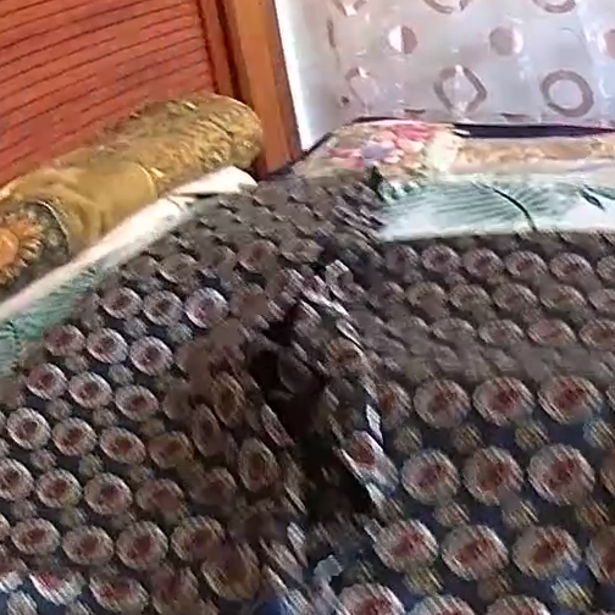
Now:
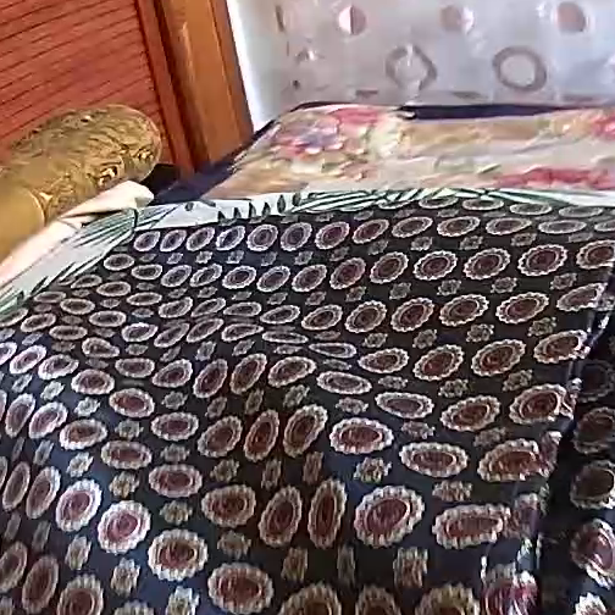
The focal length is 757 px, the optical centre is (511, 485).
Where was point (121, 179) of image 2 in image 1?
[225, 164]
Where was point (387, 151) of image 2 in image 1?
[444, 167]
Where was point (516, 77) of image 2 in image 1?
[563, 101]
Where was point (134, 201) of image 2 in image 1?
[238, 187]
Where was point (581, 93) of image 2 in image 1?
out of view
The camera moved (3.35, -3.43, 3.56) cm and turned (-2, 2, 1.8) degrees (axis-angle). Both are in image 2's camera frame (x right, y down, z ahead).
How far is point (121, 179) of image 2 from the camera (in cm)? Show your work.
Same point in image 1: (225, 164)
Lens distortion: too large to triangulate
Estimated depth ≈ 44.6 cm
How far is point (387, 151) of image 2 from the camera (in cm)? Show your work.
Same point in image 1: (444, 167)
Lens distortion: too large to triangulate
Estimated depth ≈ 127.3 cm
